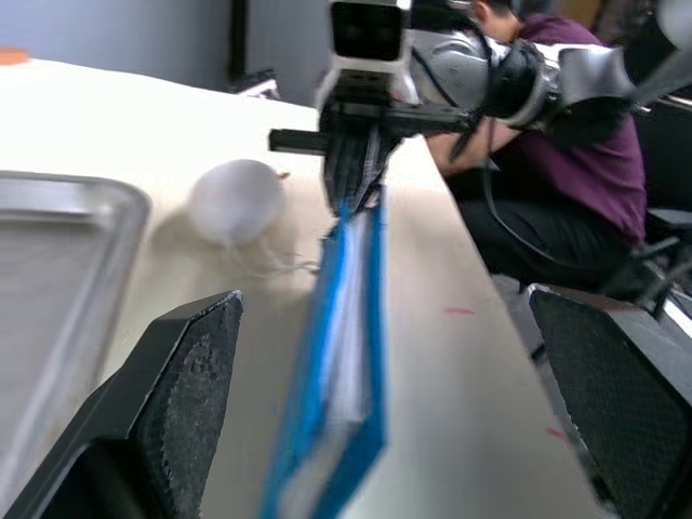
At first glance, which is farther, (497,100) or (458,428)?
(497,100)

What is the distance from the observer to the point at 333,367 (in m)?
0.13

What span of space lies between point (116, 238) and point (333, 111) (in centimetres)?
16.9

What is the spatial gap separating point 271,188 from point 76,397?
18.1cm

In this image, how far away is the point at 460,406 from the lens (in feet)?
0.72

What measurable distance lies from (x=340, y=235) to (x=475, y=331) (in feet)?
0.44

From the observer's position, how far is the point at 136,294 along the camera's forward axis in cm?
25.4

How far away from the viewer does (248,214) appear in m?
0.30

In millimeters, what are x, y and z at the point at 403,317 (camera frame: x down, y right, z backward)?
(37, 35, -277)

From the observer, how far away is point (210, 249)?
30.6 cm

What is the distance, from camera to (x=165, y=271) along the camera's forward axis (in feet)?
0.92

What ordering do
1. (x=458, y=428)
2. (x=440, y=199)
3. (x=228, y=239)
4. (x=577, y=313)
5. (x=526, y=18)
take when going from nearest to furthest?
(x=577, y=313), (x=458, y=428), (x=228, y=239), (x=440, y=199), (x=526, y=18)

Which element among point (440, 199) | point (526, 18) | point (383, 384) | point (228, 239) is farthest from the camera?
point (526, 18)

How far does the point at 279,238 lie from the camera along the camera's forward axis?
33.3cm

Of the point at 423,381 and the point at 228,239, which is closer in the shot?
the point at 423,381

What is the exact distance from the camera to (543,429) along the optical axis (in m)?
0.22

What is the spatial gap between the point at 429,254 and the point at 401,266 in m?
0.04

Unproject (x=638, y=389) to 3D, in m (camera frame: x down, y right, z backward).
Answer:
(0.020, 0.045, -0.065)

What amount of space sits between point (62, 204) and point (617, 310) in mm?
326

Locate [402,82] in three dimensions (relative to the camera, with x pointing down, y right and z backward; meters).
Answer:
(-0.106, 0.032, -0.254)

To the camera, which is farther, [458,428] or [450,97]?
[450,97]

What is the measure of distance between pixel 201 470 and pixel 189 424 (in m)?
0.01

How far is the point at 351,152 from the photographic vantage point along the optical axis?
229 millimetres
